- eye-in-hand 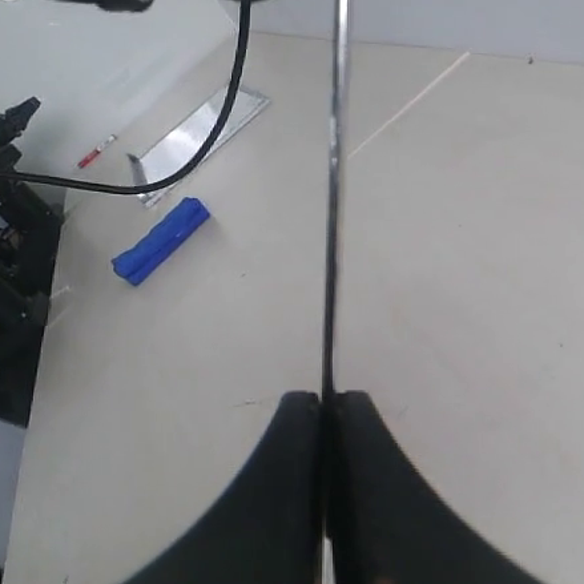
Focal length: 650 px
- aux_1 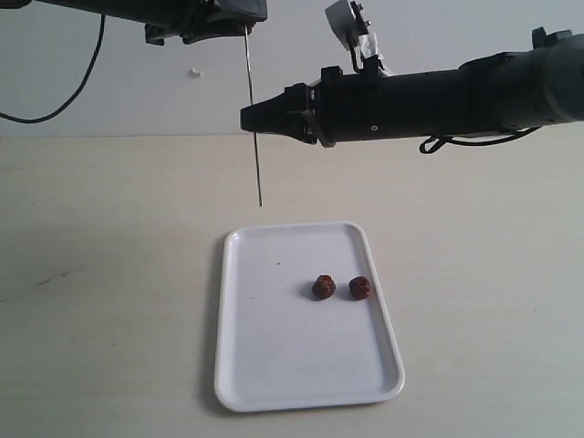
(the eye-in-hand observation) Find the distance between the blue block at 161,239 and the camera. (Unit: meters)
around 0.89 metres
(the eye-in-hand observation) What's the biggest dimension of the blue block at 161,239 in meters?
around 0.15 metres
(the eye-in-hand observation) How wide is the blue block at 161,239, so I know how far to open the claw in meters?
around 0.05 metres
